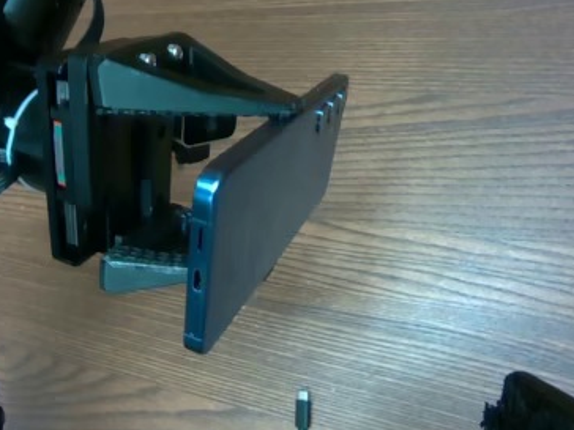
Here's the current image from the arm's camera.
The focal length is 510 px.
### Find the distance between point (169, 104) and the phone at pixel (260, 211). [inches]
2.2 in

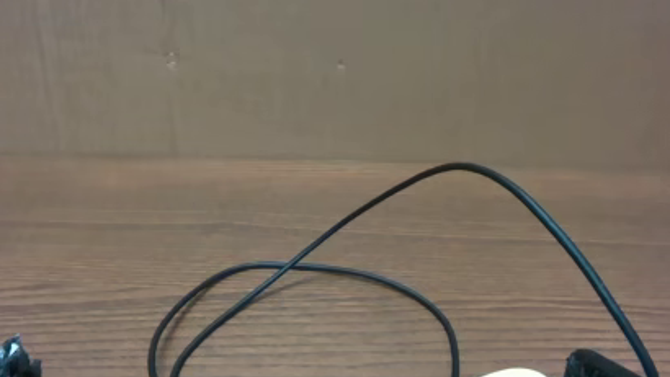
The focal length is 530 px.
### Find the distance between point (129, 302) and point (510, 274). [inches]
11.8 in

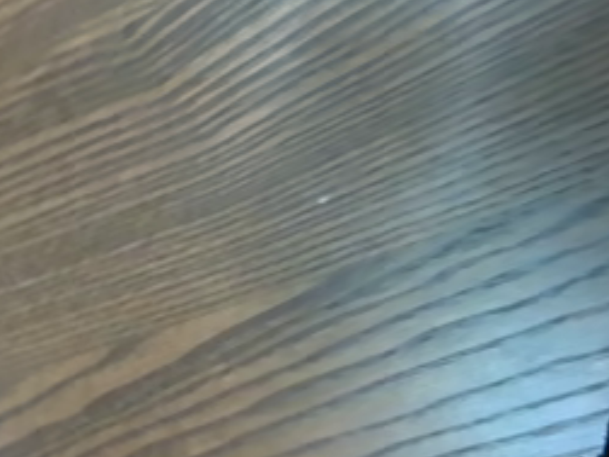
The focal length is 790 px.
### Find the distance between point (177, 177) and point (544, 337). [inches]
4.4 in

